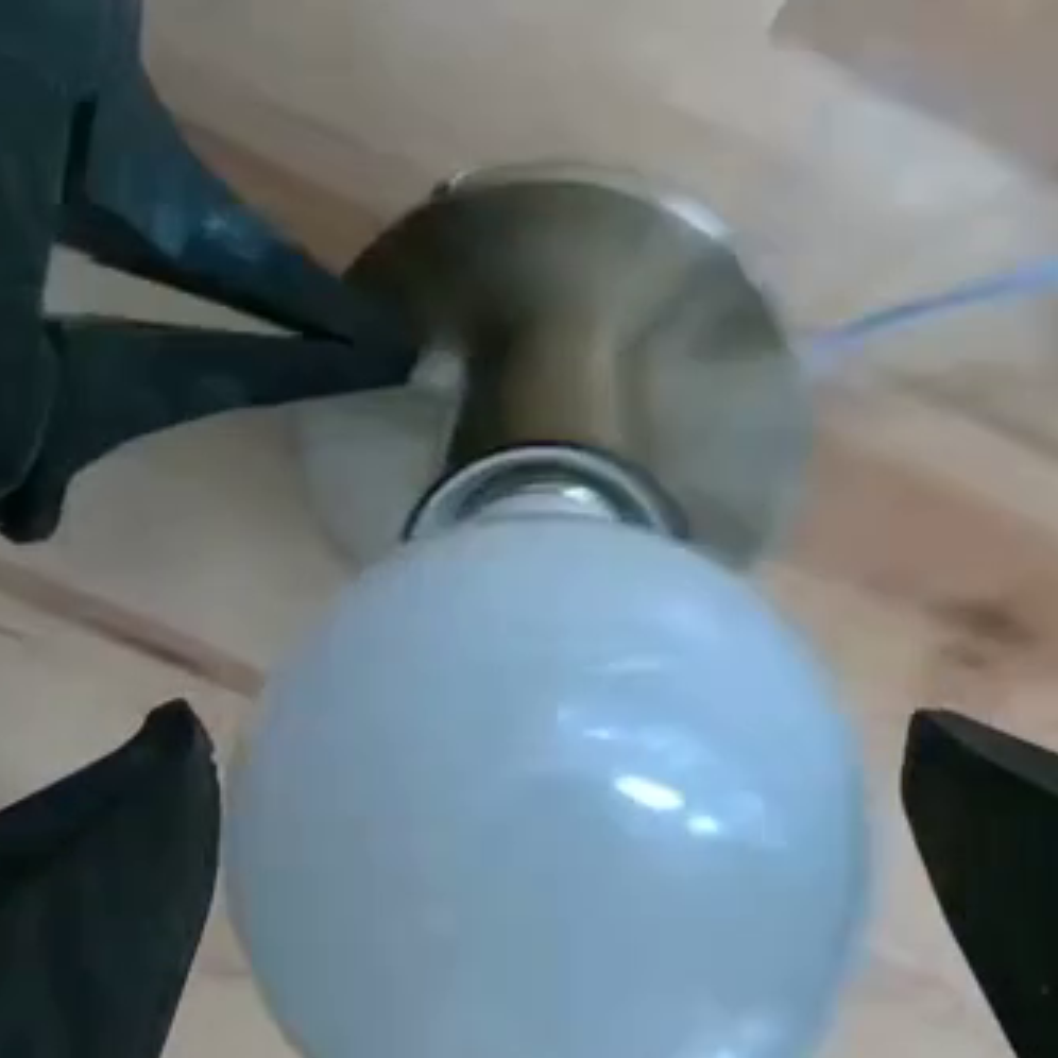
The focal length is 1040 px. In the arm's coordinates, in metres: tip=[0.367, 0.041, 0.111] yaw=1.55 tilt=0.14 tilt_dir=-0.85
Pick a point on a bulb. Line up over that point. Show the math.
Bulb: at (552, 833)
Going straight down, the gripper lands at: (569, 756)
Offset right in the picture: about -0.002 m
Offset up in the picture: about 0.007 m, after correcting for the viewing angle (in raw pixels, the point is below the landing spot)
Picture right, in the arm's axes = (cos(yaw), sin(yaw)) = (cos(1.55), sin(1.55)) = (0.021, 1.000)
Picture up, in the arm's axes = (-sin(yaw), cos(yaw)) = (-1.000, 0.021)
Move = offset right * picture right + offset up * picture up = -0.002 * (0.021, 1.000) + 0.007 * (-1.000, 0.021) = (-0.007, -0.002) m
New position = tip + move = (0.367, 0.041) + (-0.007, -0.002) = (0.360, 0.039) m
Length of the move = sqrt((-0.007)^2 + (-0.002)^2) = 0.007 m
Lined up already (within 0.02 m)? 0.007 < 0.02, so yes
